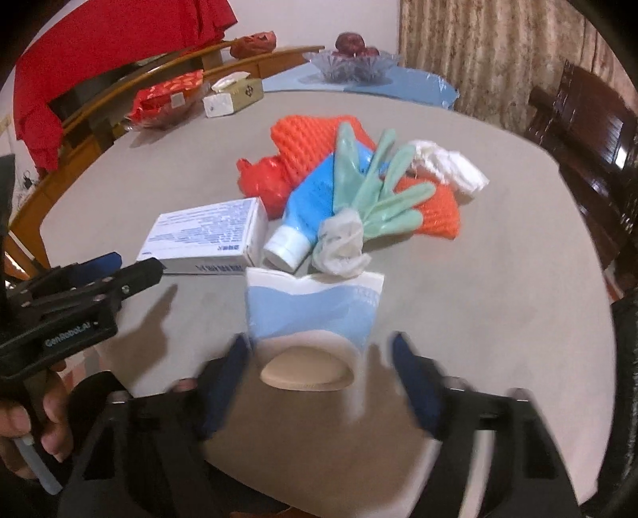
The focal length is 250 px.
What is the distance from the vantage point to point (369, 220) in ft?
0.532

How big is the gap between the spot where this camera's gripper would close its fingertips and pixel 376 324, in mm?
41

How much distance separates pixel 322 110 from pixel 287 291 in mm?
372

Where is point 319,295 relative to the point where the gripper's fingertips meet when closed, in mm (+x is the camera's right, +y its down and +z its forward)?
(-1, -22, 13)

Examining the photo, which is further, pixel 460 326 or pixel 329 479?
pixel 460 326

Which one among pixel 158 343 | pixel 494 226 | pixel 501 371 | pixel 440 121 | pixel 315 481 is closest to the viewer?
pixel 315 481

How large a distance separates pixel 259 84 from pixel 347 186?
46.8 centimetres

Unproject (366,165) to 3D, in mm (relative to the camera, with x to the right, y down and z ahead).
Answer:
(38, -85, 183)

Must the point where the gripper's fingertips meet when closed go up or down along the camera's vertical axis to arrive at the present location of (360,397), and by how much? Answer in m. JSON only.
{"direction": "down", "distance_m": 0.036}

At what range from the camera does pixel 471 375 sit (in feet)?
0.403

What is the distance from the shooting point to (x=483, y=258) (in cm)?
17.1

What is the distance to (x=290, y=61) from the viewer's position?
3.152ft

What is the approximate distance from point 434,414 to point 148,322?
20.3cm

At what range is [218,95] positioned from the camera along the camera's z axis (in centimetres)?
38.0

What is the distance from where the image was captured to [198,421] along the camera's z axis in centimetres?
6.0

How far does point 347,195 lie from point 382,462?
7.23 inches

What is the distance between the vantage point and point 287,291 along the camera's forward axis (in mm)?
144

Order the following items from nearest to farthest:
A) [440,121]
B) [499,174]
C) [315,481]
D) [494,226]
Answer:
[315,481]
[494,226]
[499,174]
[440,121]

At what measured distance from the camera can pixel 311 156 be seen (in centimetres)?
18.8

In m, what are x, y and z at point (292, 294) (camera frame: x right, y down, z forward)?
(-0.016, 0.014, 0.143)

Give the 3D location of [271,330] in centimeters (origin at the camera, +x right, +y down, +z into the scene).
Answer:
(-2.4, 2.9, 11.6)

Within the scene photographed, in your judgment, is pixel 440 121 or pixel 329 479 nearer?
pixel 329 479

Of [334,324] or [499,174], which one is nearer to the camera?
[334,324]

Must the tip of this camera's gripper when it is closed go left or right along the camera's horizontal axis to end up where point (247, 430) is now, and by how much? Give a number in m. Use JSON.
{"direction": "left", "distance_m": 0.044}

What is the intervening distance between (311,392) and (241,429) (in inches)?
1.94

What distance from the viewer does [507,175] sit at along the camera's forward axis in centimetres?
24.0

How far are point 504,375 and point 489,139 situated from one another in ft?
1.274
